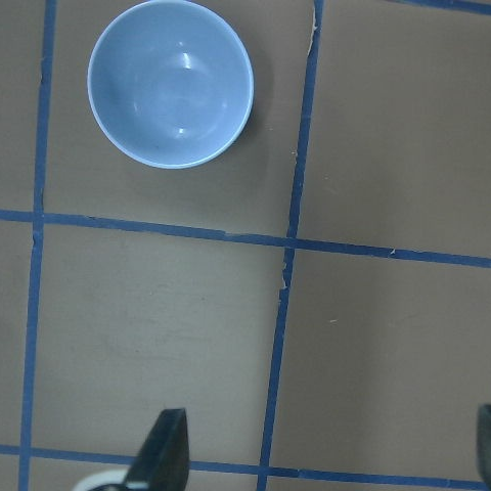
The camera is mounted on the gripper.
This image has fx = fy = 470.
1. Am I to the right of the blue bowl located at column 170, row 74, meaning I should slide left?
Yes.
2. How far forward along the approach axis does the blue bowl sit relative to the gripper's fingertips?
Roughly 11.5 inches.
3. To aim straight at the blue bowl, how far up or down in the gripper frame should the gripper travel?
7.2 inches up.
